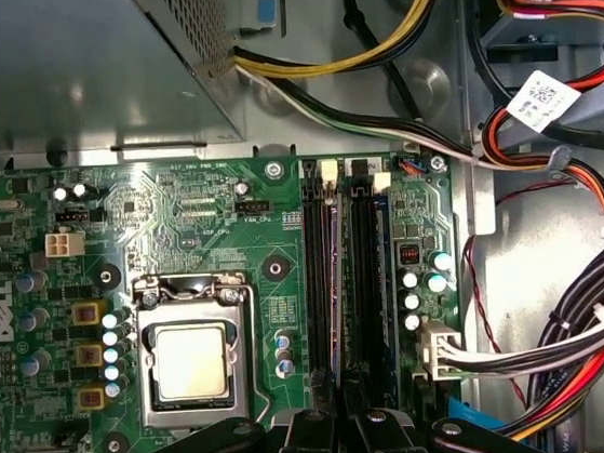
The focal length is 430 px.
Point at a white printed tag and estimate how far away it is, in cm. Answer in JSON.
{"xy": [544, 98], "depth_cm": 11.8}
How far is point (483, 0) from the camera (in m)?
0.178
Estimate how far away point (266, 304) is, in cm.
19.0
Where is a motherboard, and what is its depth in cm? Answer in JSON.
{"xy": [155, 302], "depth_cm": 18.6}
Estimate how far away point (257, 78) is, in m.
0.180
